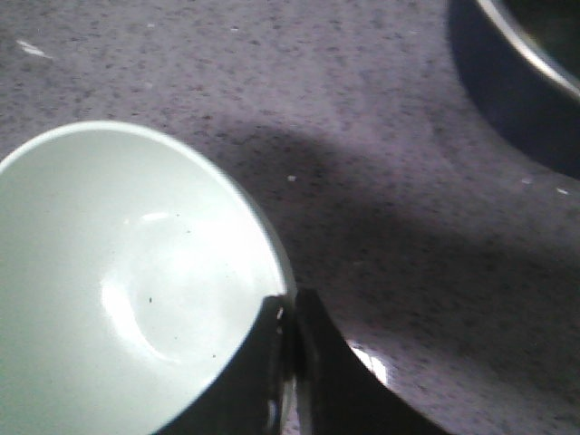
1. What depth would a depth sensor at the camera report for point [342, 15]?
24.1 cm.
2. Now find how far point [216, 69] is from point [326, 82].
6.4 cm.
3. For this image, is point [216, 69] less than 50 cm away from the camera?
Yes.
4. What's the depth to point [424, 75]?
22.8 cm.
5. Point [326, 82] farther than point [245, 315] by?
7.6 cm.
6. depth of point [556, 377]
20.0 cm.
7. Depth reading at point [392, 222]?
22.3 cm.
